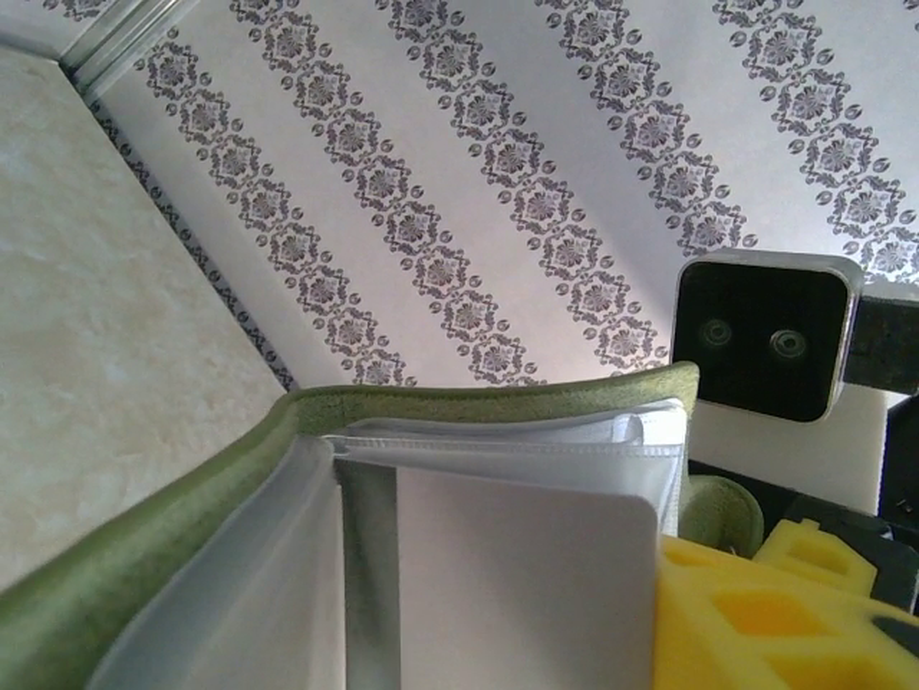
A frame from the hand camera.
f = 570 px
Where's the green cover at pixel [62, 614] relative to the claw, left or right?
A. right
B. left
B. left

